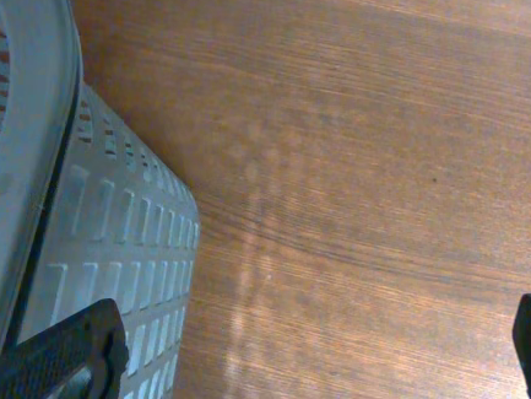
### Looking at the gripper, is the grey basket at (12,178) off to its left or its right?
left

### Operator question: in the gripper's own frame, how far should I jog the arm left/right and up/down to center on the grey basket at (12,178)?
left 3.5 inches; up 0.8 inches

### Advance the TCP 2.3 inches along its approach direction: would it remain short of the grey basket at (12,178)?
no

